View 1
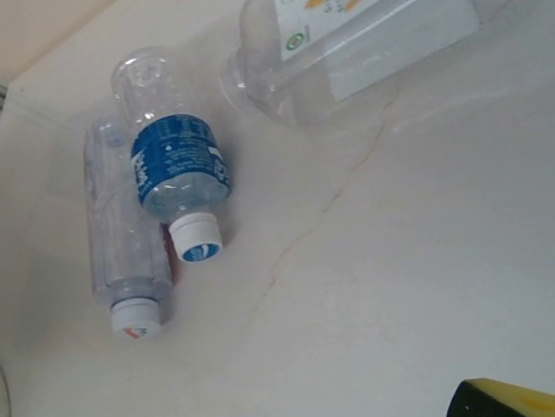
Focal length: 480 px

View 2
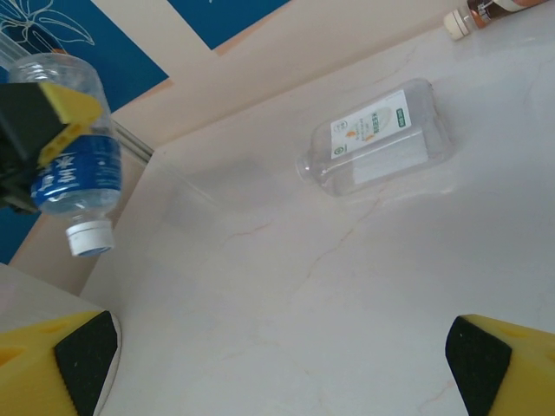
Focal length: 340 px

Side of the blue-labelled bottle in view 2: left.
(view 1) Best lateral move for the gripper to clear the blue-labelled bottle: right.
